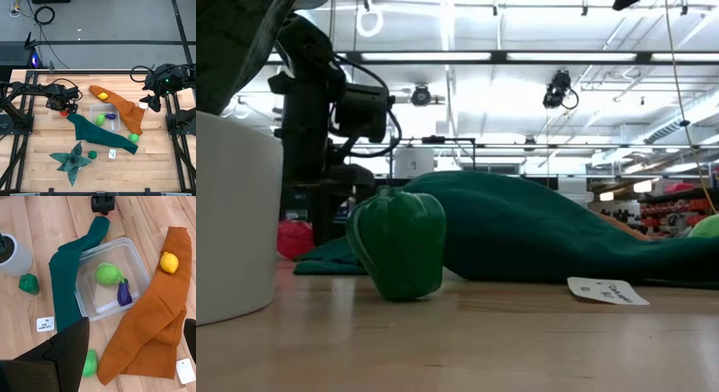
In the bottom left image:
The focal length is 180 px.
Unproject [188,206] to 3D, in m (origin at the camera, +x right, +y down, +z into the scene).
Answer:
(0.270, -0.262, 0.498)

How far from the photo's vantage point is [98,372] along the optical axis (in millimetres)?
399

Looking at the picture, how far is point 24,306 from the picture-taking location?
0.506 m

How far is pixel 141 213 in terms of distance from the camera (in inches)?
20.54

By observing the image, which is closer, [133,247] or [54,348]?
[54,348]

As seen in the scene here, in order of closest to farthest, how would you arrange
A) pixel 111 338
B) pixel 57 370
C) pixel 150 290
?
1. pixel 57 370
2. pixel 150 290
3. pixel 111 338

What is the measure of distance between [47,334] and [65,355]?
42.5 cm

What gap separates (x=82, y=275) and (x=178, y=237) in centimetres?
27.4

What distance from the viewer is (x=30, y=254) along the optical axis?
1.786 feet

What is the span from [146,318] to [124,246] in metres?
0.190

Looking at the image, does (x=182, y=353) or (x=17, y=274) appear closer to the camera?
(x=182, y=353)

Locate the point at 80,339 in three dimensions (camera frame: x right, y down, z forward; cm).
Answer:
(-0.8, 2.2, 8.6)

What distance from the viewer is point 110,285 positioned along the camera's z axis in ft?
1.551

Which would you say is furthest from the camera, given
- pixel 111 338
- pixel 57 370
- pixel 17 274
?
pixel 17 274

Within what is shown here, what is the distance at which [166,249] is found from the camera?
0.452 m

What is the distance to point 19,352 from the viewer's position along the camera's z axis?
47.2 centimetres

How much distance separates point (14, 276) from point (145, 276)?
0.375 meters

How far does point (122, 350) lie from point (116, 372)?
49 millimetres

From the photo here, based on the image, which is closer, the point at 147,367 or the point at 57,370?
the point at 57,370

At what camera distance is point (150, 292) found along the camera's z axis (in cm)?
36.8

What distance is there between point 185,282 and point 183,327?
0.109 metres

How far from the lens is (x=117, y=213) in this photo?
1.765 feet

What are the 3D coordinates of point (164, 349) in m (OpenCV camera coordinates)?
(0.152, 0.127, 0.387)
